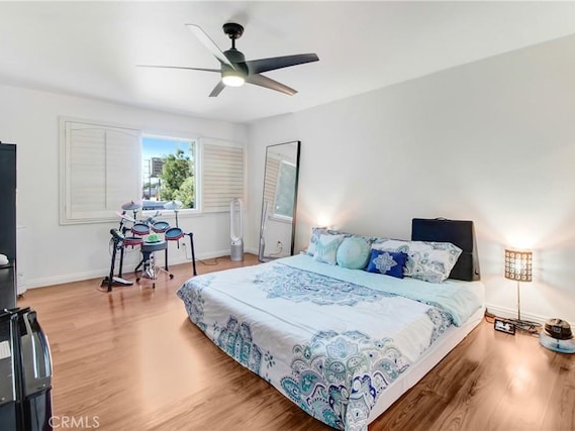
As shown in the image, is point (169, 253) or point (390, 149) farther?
point (169, 253)

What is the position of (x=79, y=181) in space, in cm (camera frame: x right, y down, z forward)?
(-292, -48, 408)

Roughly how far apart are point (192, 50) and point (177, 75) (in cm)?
66

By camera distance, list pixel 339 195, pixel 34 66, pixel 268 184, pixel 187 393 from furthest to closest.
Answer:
1. pixel 268 184
2. pixel 339 195
3. pixel 34 66
4. pixel 187 393

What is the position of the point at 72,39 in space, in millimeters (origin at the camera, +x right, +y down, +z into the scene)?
(-1837, -1499, 2482)

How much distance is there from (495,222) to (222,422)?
3.07 metres

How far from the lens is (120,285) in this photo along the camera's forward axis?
13.0 feet

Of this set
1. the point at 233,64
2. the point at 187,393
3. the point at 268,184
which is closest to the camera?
the point at 187,393

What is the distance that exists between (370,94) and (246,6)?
93.0 inches

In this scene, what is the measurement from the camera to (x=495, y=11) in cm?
225

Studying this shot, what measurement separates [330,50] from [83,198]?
378 centimetres

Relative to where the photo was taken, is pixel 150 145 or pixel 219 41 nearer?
pixel 219 41

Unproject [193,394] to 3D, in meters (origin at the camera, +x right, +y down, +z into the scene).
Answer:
(-0.60, 1.14, 1.88)

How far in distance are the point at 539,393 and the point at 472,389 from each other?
0.40m

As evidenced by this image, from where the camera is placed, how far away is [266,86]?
271 centimetres

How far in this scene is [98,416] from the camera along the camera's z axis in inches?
65.6

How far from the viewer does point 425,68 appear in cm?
326

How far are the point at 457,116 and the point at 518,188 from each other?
961 mm

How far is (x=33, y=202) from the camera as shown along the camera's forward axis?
3.75 m

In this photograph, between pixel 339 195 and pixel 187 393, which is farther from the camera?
pixel 339 195

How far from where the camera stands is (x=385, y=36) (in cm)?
255

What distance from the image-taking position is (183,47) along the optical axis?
8.75ft

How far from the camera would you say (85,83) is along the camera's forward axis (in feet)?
11.4
